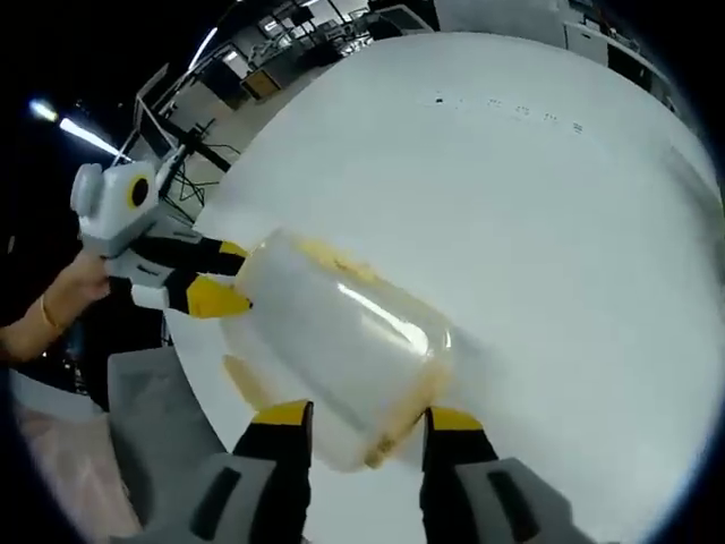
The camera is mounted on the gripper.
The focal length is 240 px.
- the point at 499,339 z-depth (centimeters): 15.8
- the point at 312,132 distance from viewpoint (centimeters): 37.1
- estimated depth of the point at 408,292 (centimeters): 20.0
